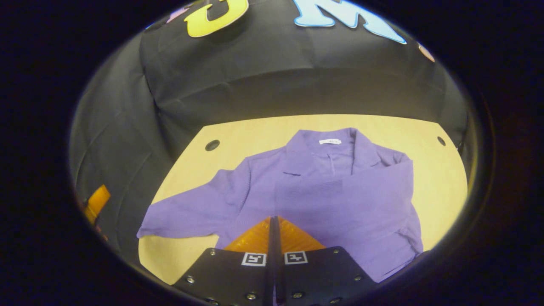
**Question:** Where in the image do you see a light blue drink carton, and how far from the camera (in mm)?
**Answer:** not in view

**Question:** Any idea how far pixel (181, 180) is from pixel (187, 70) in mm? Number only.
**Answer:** 244

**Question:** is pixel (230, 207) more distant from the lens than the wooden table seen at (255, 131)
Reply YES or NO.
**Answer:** NO

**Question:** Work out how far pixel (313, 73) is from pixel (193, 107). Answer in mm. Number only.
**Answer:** 266

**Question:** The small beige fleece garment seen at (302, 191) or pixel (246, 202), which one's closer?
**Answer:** small beige fleece garment not found

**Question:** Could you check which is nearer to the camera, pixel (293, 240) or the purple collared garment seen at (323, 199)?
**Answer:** pixel (293, 240)

